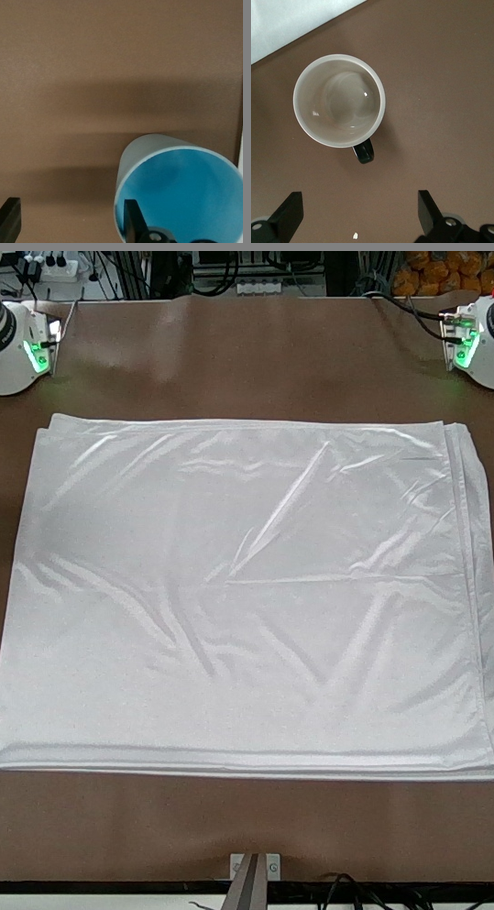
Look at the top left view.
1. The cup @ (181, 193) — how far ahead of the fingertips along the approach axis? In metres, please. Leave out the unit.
0.045
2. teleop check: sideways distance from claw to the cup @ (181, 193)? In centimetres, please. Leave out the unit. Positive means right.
8.7
